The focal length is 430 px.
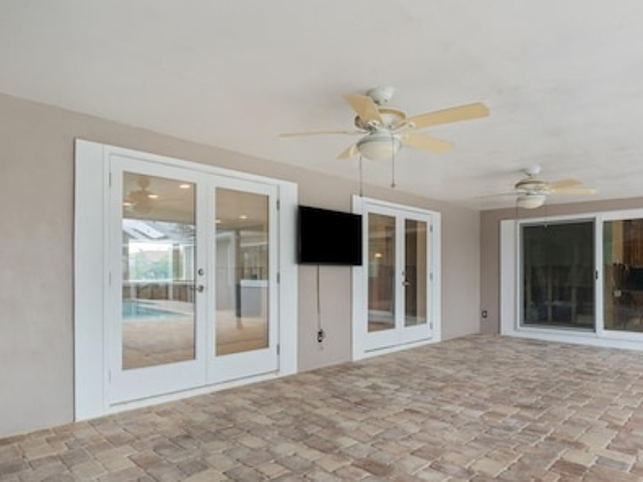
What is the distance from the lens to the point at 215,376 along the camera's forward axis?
415 centimetres

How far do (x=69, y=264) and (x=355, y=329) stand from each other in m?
3.68

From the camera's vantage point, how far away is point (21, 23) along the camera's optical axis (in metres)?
2.10

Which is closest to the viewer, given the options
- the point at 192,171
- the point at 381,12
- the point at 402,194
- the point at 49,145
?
the point at 381,12

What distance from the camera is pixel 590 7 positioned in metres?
2.25

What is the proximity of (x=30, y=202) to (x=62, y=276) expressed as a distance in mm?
586

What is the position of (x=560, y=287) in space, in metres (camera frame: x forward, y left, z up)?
(8.10, -4.12, -0.86)

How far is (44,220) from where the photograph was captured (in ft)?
9.96

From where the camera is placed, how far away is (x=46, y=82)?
2.75m

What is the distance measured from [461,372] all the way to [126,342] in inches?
150

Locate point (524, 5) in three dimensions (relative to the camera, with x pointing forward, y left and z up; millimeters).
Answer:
(2203, -912, 1067)

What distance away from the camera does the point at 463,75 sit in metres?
2.89

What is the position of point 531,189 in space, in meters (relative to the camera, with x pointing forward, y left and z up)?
(5.66, -2.50, 0.59)

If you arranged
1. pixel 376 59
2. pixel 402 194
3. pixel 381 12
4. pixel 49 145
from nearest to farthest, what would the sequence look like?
pixel 381 12 < pixel 376 59 < pixel 49 145 < pixel 402 194

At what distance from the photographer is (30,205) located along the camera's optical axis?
297 cm

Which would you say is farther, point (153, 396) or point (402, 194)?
point (402, 194)

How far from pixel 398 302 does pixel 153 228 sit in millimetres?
4093

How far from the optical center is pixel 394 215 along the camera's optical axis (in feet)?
22.0

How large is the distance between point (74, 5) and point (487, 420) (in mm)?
3869

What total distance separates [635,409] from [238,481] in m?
3.59

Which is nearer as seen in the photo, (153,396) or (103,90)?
(103,90)

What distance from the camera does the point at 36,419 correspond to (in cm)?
288
